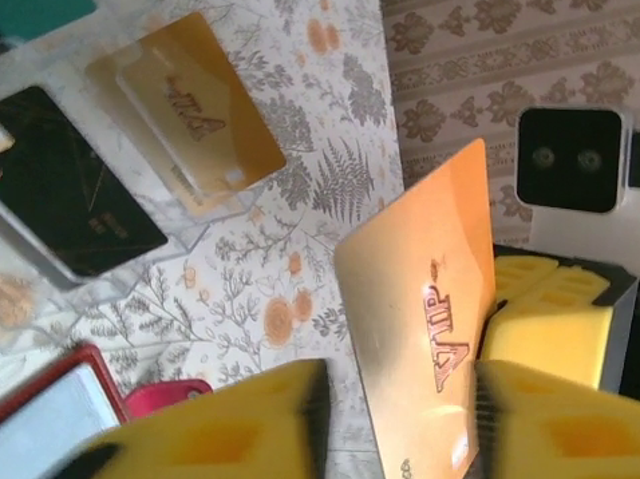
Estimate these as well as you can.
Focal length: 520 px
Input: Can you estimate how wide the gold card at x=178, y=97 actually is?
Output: 0.054 metres wide.
